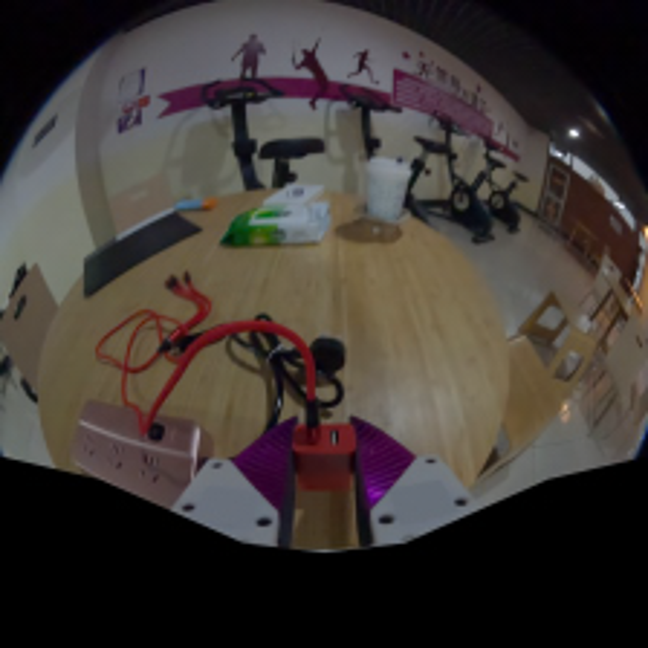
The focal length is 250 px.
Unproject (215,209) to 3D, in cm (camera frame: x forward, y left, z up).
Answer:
(59.3, 29.5, 30.8)

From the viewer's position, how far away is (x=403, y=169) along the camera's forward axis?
1.284ft

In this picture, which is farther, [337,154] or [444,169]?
[444,169]

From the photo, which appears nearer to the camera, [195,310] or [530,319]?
[195,310]

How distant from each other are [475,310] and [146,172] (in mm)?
2101

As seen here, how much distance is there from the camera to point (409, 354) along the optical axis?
27.6 centimetres

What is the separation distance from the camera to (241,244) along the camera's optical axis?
0.440 m

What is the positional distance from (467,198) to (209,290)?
300.2 centimetres

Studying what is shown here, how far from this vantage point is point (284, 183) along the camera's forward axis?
108.0 cm

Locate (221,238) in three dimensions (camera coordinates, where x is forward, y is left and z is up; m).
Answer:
(0.441, 0.198, 0.163)

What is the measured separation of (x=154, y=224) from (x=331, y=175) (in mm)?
2014

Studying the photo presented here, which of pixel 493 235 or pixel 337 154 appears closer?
pixel 337 154

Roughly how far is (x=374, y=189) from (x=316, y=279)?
0.224 meters

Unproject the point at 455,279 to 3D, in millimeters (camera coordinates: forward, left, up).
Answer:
(394, -228, 76)

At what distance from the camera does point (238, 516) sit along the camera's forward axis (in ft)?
0.223

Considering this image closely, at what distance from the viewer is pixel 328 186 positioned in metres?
2.190

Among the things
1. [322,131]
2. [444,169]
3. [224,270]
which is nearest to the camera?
[224,270]

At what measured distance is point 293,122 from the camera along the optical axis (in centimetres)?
158.2

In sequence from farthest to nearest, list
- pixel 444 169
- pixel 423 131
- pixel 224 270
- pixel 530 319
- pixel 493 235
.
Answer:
pixel 444 169
pixel 493 235
pixel 423 131
pixel 530 319
pixel 224 270

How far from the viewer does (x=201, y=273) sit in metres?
0.374

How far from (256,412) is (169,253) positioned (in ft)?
1.297

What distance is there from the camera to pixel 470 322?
0.318m

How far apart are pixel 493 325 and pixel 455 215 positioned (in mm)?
2949
